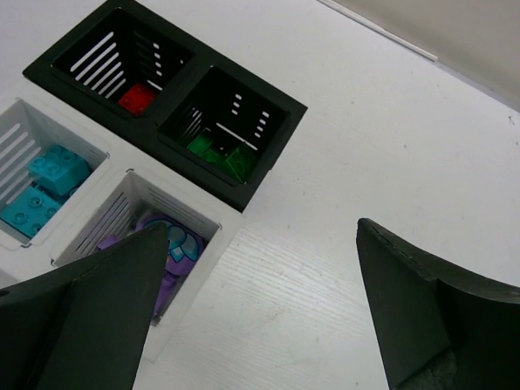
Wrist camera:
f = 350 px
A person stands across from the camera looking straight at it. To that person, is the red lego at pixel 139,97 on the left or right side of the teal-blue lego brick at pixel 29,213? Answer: left
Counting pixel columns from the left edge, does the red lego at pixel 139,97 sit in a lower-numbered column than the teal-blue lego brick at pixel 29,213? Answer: no
